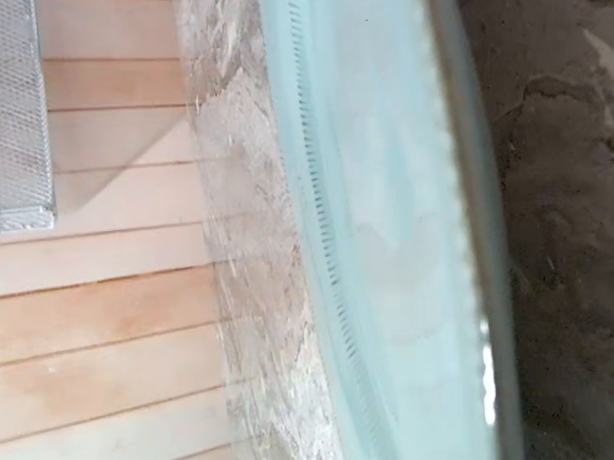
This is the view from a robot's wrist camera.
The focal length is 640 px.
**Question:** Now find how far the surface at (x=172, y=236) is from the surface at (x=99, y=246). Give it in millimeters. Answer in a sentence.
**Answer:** The 3D distance between the surface at (x=99, y=246) and the surface at (x=172, y=236) comes to 77 millimeters.

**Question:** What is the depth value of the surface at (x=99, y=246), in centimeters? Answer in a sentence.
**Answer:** The surface at (x=99, y=246) sits 85.3 centimeters from the camera.

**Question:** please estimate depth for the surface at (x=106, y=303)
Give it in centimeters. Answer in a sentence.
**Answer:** The distance from the camera to the surface at (x=106, y=303) is 84.9 centimeters.

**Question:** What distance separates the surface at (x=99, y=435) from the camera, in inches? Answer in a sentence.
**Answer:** The z-distance from the camera to the surface at (x=99, y=435) is 32.9 inches.

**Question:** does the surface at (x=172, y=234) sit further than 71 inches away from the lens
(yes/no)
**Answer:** no

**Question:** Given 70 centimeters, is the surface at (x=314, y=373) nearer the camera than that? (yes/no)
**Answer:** yes

